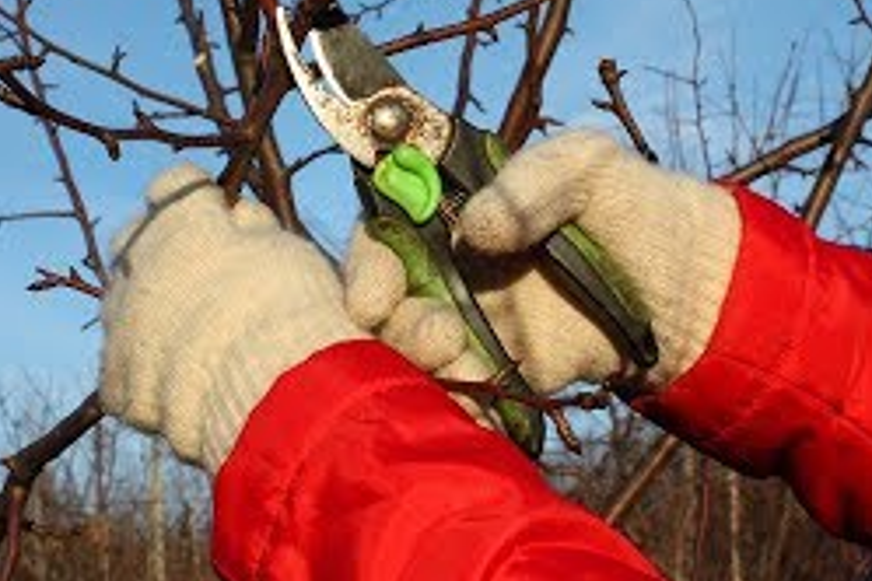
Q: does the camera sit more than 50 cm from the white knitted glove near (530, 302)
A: Yes
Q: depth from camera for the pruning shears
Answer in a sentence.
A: The pruning shears is at a depth of 93.4 cm.
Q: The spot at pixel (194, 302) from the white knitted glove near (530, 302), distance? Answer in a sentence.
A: The actual distance between the spot at pixel (194, 302) and the white knitted glove near (530, 302) is close to 15.7 cm.
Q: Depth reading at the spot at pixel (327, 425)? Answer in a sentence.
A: Looking through the camera, the spot at pixel (327, 425) is about 84.5 cm away.
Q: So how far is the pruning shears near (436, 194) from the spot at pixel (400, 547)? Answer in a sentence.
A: The vector from the pruning shears near (436, 194) to the spot at pixel (400, 547) has a length of 16.5 cm.
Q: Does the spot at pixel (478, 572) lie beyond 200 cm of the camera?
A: No
